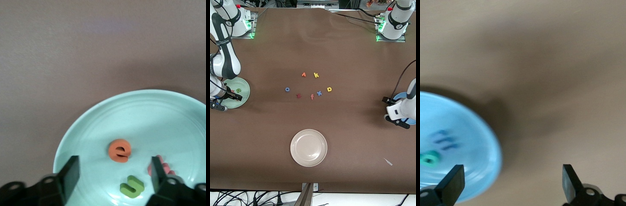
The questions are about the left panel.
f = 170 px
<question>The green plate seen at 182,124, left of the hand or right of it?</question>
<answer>right</answer>
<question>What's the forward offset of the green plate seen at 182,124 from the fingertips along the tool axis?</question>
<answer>about 2.1 centimetres</answer>
